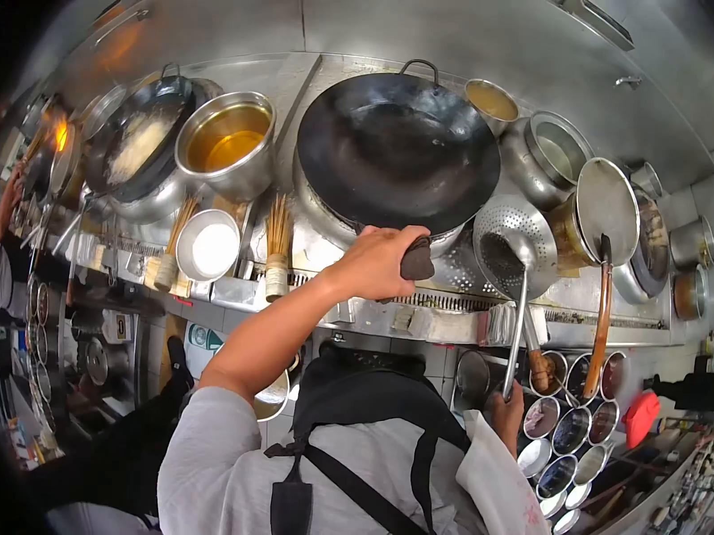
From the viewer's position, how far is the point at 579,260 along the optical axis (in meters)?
0.54

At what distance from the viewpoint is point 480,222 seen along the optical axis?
0.63 metres

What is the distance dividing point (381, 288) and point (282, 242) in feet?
1.18

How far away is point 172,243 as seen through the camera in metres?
0.62

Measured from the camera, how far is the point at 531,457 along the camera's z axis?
1.682 feet

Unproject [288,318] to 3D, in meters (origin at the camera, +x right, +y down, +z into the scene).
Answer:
(-0.086, 0.062, 0.331)

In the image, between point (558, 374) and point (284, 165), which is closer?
point (558, 374)

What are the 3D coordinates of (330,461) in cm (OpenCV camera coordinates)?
(-3.0, 17.4, 20.1)

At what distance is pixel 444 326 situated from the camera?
609 millimetres

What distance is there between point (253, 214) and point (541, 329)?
2.616 ft

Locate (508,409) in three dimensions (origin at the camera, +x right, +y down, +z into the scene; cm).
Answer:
(29.6, 28.7, 43.5)

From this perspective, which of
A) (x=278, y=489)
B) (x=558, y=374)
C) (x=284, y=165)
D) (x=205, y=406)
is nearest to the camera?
(x=278, y=489)

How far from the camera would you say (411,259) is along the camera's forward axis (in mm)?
370

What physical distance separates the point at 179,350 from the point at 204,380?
1407 millimetres

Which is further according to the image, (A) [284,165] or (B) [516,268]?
(A) [284,165]

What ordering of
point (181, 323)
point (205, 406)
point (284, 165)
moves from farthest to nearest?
point (181, 323) > point (284, 165) > point (205, 406)

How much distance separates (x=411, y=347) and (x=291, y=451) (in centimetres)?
126.4

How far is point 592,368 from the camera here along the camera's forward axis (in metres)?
0.41

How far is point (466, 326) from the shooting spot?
60.7 cm

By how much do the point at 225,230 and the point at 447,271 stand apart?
57.7 centimetres

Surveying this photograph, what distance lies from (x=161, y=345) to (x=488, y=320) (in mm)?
1765

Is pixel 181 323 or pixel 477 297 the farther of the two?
pixel 181 323

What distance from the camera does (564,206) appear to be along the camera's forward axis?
569 millimetres
